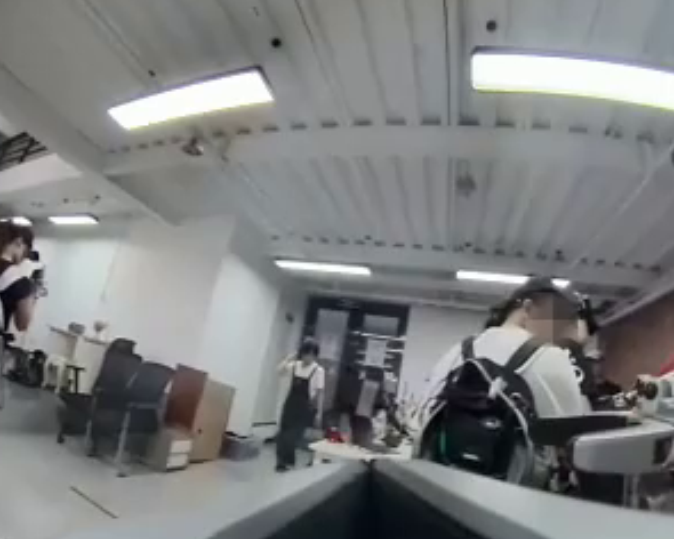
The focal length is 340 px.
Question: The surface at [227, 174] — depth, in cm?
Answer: approximately 326.8 cm

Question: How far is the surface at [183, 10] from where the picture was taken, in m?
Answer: approximately 1.662 m

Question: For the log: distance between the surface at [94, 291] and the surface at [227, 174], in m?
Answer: approximately 2.608 m

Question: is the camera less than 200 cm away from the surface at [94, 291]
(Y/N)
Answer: N

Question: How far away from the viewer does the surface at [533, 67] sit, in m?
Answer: approximately 1.222 m

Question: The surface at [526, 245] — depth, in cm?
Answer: approximately 343.6 cm

